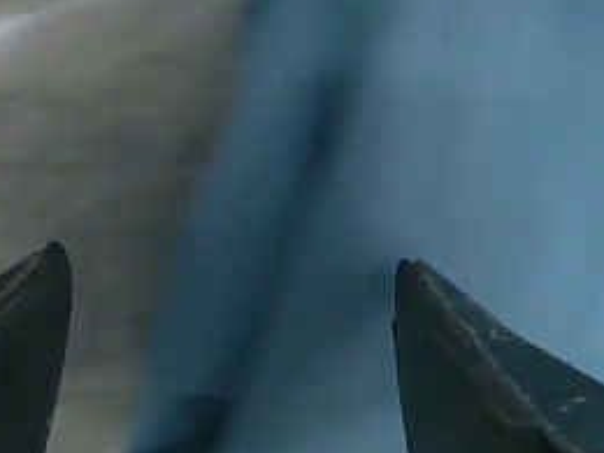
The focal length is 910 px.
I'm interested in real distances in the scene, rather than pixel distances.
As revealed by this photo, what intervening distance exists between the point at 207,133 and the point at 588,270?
0.269ft

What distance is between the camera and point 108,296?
0.171 m

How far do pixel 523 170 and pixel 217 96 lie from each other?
0.060 meters

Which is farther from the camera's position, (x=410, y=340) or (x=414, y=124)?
(x=414, y=124)

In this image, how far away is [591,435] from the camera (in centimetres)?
8.2

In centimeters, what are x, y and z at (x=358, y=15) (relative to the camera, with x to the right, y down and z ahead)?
(1.0, -3.7, 15.6)

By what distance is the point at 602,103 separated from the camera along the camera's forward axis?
0.175 meters

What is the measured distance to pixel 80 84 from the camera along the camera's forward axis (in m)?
0.152

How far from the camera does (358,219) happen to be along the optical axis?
0.169 m

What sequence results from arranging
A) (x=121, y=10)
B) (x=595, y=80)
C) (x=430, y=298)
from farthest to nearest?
(x=595, y=80), (x=121, y=10), (x=430, y=298)

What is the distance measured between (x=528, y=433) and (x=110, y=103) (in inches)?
3.89

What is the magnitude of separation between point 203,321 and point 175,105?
0.042m

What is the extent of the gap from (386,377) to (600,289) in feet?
0.158

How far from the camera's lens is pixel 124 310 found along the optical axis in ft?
0.568

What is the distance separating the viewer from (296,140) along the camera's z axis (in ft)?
0.536

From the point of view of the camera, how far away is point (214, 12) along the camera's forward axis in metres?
0.156

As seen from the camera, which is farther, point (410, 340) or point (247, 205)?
point (247, 205)

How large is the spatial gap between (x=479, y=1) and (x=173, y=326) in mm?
83

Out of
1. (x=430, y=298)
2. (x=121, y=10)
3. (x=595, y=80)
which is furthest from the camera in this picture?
(x=595, y=80)

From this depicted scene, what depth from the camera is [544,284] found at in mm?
184

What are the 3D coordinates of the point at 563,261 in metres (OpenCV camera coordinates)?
(0.052, 0.007, 0.184)

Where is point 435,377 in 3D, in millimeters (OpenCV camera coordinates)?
(17, 19, 120)

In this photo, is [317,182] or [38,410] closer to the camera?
[38,410]
